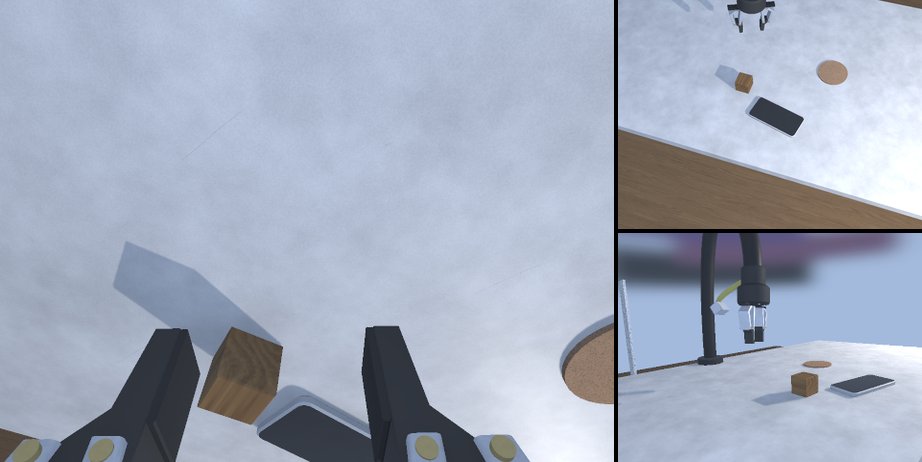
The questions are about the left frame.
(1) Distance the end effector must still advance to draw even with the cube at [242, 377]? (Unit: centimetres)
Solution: 6.7
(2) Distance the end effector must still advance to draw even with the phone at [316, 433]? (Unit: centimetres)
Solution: 9.1
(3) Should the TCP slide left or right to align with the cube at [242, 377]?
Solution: left
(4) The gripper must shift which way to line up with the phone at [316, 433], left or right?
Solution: right
